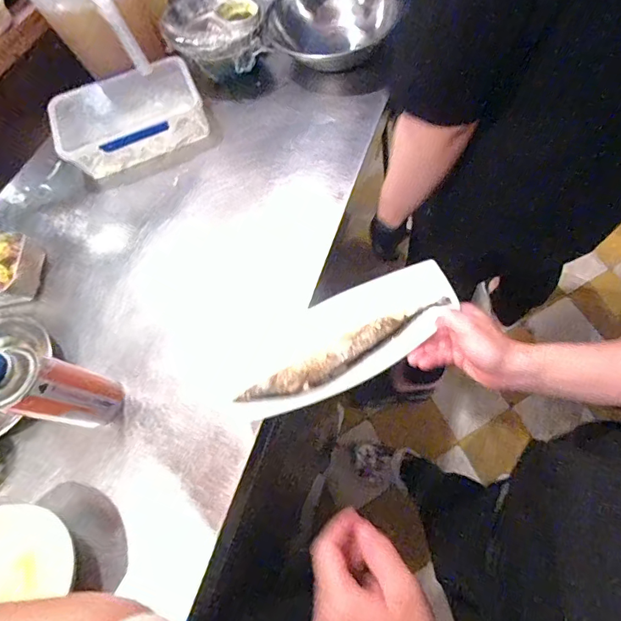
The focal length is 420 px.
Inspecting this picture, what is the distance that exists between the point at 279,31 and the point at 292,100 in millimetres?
130

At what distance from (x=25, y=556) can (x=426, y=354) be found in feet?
1.642

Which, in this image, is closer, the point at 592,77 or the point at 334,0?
the point at 592,77

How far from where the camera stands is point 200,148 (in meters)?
0.803

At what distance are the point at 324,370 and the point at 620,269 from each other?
1290 millimetres

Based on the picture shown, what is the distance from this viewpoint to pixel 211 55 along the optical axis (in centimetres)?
73.5

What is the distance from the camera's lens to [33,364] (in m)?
0.516

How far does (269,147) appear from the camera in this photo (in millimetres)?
761

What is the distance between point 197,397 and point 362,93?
0.629 meters

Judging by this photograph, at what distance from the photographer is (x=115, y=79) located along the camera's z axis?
763 mm

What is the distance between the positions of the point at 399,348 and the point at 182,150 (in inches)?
22.87

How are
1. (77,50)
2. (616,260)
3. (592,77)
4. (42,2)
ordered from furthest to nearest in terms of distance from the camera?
(616,260)
(77,50)
(42,2)
(592,77)

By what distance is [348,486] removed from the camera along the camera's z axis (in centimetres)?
121.4

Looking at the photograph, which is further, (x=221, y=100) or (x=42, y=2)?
(x=221, y=100)

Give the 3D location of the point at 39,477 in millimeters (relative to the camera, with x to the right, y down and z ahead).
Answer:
(-340, 208, 644)

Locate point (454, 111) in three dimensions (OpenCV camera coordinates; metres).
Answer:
(0.261, -0.360, 0.694)

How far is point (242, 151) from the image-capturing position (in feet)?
2.502

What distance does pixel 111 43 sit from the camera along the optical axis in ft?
2.322

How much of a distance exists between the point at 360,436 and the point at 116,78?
1.044 meters

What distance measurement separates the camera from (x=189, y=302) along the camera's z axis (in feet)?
2.293

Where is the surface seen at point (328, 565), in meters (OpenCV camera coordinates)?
(0.017, 0.180, 0.334)

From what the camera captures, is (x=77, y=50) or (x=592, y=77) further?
(x=77, y=50)

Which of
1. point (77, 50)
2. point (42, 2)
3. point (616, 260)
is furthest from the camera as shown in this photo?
point (616, 260)
